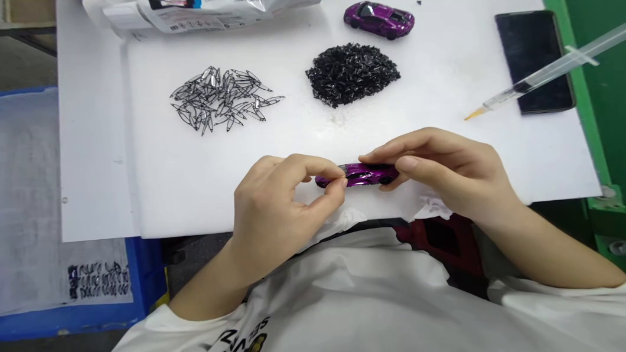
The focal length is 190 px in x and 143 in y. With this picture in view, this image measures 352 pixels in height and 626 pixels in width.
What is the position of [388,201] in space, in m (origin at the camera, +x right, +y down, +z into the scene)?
(0.076, 0.034, 0.189)

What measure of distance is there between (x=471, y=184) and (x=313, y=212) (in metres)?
0.101

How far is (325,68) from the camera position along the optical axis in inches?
7.21

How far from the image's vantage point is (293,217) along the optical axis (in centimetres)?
12.4

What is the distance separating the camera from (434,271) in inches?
11.16

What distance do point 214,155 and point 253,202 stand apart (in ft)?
0.390

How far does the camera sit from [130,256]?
0.337 m

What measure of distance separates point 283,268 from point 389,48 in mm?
391

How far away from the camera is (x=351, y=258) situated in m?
0.281

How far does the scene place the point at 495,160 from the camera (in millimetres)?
113

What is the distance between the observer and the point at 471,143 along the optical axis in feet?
0.379

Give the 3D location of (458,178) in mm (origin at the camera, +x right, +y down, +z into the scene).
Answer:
(88, 2, 111)

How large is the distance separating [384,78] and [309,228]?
0.670 feet

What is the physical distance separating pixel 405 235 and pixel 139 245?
478 millimetres

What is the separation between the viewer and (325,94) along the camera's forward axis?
0.190m

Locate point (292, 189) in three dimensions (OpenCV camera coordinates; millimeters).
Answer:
(-13, 10, 116)

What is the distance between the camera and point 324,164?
12.5 cm

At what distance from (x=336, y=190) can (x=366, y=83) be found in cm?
15.2
